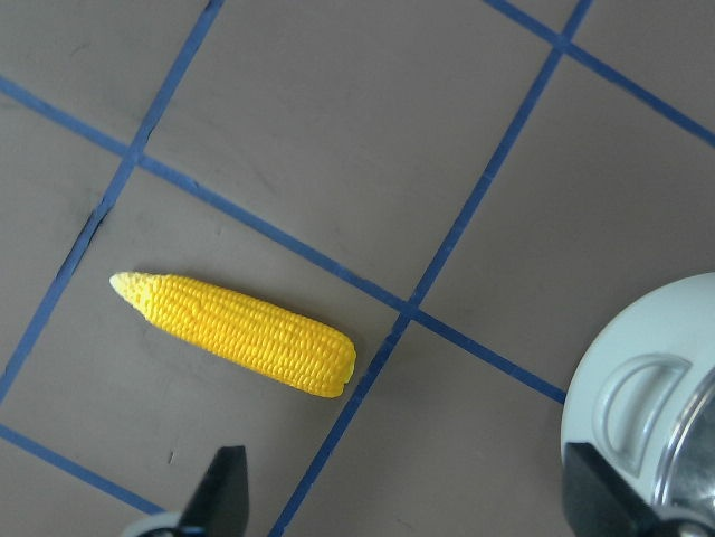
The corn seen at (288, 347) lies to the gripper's left.
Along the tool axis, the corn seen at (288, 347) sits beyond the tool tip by 194 mm.
